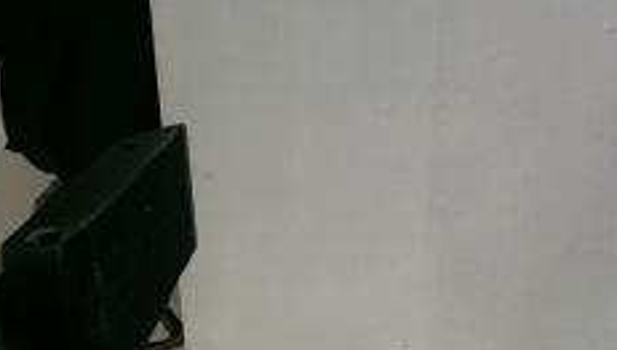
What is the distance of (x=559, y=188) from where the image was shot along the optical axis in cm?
21.0

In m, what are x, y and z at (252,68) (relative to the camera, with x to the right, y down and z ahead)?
(-0.022, -0.042, 0.230)

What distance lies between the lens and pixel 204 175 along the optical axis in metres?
0.25

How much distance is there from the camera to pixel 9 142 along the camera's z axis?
38.6 centimetres

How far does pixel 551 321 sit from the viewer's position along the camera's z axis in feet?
0.74

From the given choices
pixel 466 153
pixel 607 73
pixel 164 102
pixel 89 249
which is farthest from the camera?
pixel 164 102

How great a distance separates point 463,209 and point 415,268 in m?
0.03

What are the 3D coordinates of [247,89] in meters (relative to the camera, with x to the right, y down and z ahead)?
(-0.024, -0.034, 0.233)

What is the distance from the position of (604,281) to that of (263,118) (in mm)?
147

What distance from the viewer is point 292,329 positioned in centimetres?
26.1

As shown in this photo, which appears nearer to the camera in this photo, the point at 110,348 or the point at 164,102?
the point at 110,348

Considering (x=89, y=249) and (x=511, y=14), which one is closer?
(x=89, y=249)

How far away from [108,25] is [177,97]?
0.384 ft

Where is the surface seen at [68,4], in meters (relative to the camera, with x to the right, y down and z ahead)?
(-0.135, -0.097, 0.332)

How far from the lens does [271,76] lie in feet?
0.75

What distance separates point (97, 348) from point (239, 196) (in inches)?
6.92

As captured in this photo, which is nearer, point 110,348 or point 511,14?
point 110,348

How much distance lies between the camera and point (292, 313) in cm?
25.9

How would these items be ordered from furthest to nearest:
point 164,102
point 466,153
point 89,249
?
point 164,102
point 466,153
point 89,249

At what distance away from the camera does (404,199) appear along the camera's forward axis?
0.23 m

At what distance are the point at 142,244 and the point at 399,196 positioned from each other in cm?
15.5

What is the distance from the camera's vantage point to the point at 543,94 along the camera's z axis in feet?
0.66

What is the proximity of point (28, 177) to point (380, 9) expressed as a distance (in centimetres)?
100.8
